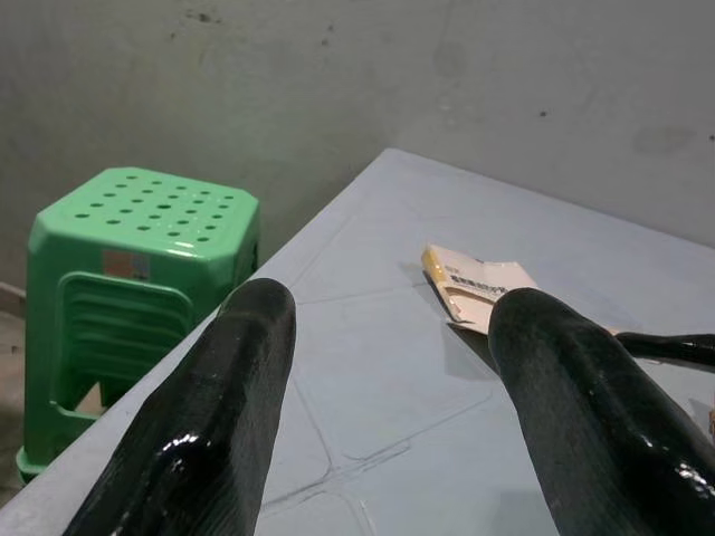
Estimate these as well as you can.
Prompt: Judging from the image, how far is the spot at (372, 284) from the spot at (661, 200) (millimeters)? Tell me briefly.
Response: Measured in 3D, the distance from the spot at (372, 284) to the spot at (661, 200) is 795 mm.

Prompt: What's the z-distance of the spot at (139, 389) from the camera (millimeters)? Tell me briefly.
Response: From where the picture was taken, the spot at (139, 389) is about 199 mm away.

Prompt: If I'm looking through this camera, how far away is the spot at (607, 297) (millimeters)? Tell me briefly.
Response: The range from the camera to the spot at (607, 297) is 444 mm.

